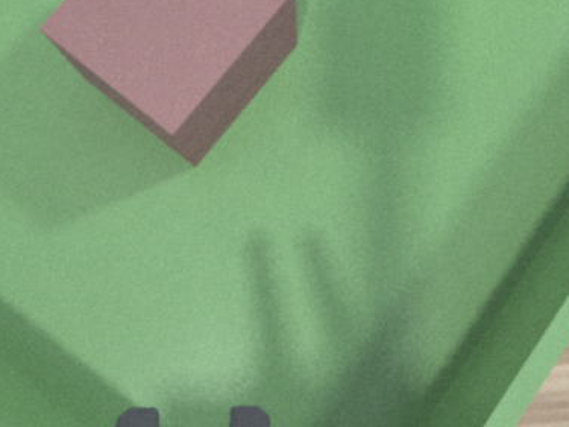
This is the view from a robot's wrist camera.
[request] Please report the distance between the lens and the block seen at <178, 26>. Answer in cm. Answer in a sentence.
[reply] That's 21.0 centimeters.
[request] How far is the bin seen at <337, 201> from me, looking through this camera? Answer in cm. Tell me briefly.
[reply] Roughly 24.8 centimeters.
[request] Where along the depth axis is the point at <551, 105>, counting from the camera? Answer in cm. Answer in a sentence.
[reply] I'd say 25.0 centimeters.
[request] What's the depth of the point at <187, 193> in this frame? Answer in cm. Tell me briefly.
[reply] 25.0 centimeters, roughly.
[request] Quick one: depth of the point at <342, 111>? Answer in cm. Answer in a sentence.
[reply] That's 25.2 centimeters.
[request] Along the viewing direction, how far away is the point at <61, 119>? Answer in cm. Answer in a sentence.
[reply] I'd estimate 25.4 centimeters.
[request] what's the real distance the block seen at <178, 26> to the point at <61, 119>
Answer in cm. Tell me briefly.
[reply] About 6.6 centimeters apart.
